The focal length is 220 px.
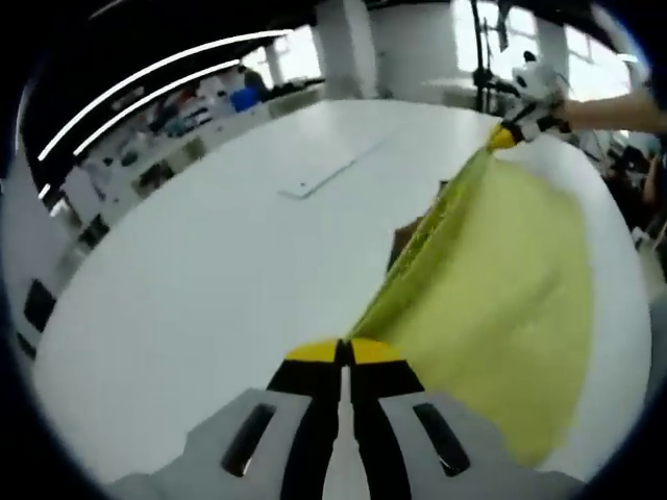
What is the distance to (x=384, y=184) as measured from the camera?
286 mm

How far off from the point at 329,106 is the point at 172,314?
0.938 meters

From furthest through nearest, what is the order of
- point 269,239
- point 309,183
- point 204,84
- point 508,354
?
1. point 204,84
2. point 309,183
3. point 269,239
4. point 508,354

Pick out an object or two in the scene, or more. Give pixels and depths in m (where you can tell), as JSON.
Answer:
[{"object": "brown template", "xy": [403, 242]}, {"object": "white table", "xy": [208, 271], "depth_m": 0.220}, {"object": "yellow-green garment", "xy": [500, 281], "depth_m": 0.149}]

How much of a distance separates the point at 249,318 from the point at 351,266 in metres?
0.102

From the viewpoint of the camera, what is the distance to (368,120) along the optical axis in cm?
55.1

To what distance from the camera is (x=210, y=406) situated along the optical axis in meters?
0.113

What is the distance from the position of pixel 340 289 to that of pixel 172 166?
450.6cm

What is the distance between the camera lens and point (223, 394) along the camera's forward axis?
122mm

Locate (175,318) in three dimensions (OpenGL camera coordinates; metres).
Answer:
(-0.178, -0.078, -0.176)

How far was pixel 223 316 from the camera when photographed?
17.5 cm

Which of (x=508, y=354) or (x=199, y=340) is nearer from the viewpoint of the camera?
(x=508, y=354)

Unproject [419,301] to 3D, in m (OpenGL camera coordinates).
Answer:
(0.055, -0.041, -0.149)

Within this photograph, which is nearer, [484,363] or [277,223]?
[484,363]

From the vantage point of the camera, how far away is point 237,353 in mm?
147

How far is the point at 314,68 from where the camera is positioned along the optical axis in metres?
3.605

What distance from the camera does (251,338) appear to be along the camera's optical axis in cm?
15.7

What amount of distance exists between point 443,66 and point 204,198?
4.699 meters
